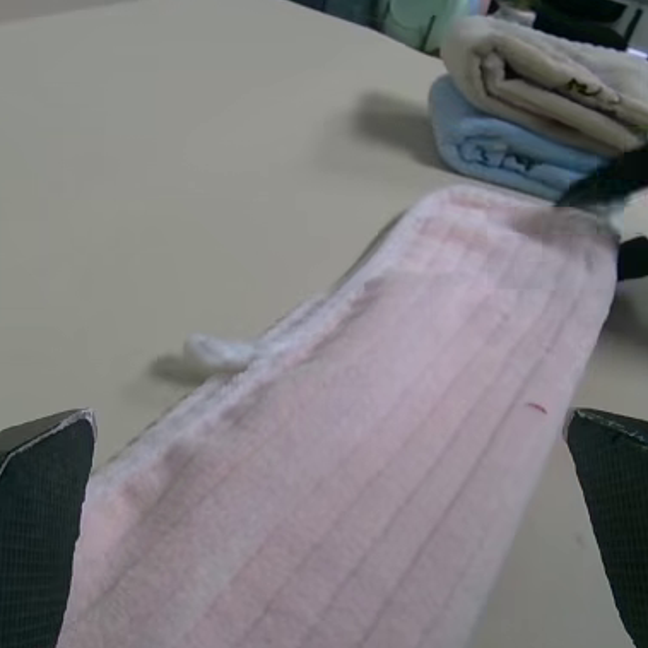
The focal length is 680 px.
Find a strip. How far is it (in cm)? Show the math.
Position in the image: (371, 476)
Opposite edges: (147, 429), (492, 582)
Size in pixels = √((492 − 147)² + (582 − 429)²) = 377 px
Actual size ≈ 12.0 cm
Depth = focal length × actual size / size in pixels = 680 × 12.0 / 377 = 21.6 cm
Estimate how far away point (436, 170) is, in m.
0.476
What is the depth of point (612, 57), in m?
0.505
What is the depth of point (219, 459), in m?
0.219
